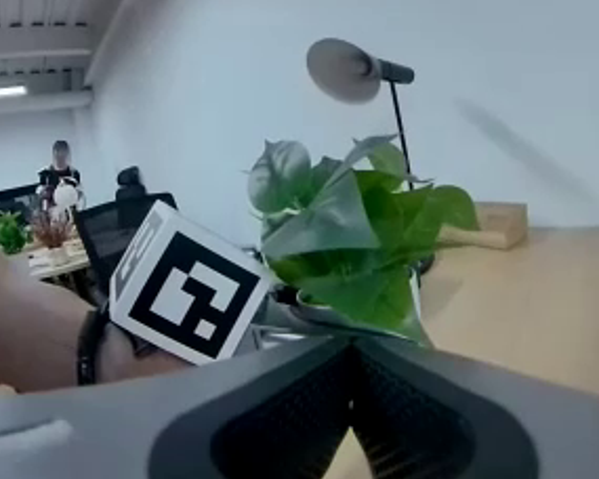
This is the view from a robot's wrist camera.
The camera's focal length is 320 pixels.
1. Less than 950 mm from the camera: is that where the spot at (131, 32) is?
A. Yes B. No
B
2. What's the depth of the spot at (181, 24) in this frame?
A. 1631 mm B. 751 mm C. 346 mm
A
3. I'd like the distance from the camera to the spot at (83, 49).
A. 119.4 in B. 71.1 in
A
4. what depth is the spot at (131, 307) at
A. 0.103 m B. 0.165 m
B
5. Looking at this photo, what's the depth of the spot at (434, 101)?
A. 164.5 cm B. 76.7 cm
B
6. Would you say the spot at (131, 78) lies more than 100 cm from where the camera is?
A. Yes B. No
A
